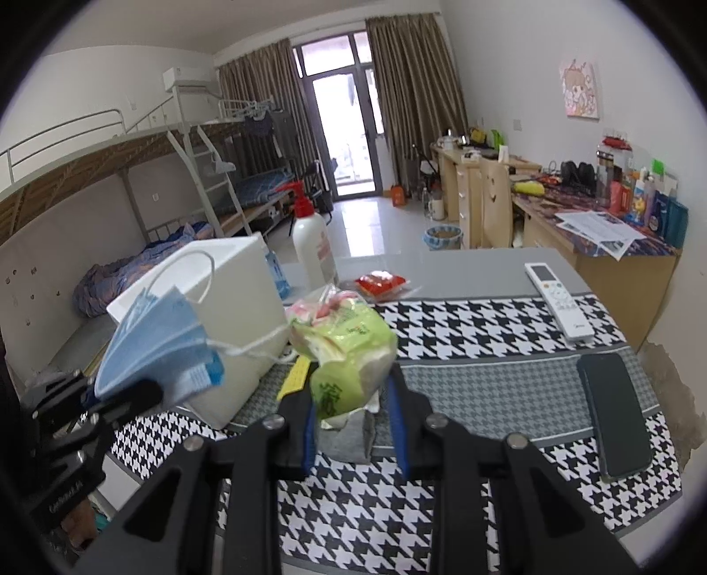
<question>Distance, the yellow sponge at 295,377 to the white remote at 557,301? Use inches. Format: JSON</question>
<answer>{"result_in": 14.4}</answer>
<question>Does the grey cloth at 349,436 fall at a range of less than 20 inches from the camera? Format: JSON</question>
<answer>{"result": true}</answer>
<question>Estimate the distance from the camera to the white pump bottle at 312,243. Use inches. Format: JSON</question>
<answer>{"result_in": 14.9}</answer>
<question>How far away from the viewer does the red snack packet at 382,283 sit? Use inches. Format: JSON</question>
<answer>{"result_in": 16.5}</answer>
<question>Could you figure out which of the white remote at 557,301 and the spot at pixel 389,95 is farther away? Format: JSON</question>
<answer>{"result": "spot at pixel 389,95"}</answer>
<question>Tell me if the yellow sponge at 295,377 is nearer to the camera than 20 inches. Format: JSON</question>
<answer>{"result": true}</answer>
<question>At what distance from the camera does the houndstooth tablecloth at 464,319 appear? Use inches. Format: JSON</question>
<answer>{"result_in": 14.0}</answer>
<question>What is the distance between the camera and the spot at pixel 373,142? Use inches. Format: JSON</question>
<answer>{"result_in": 132.0}</answer>
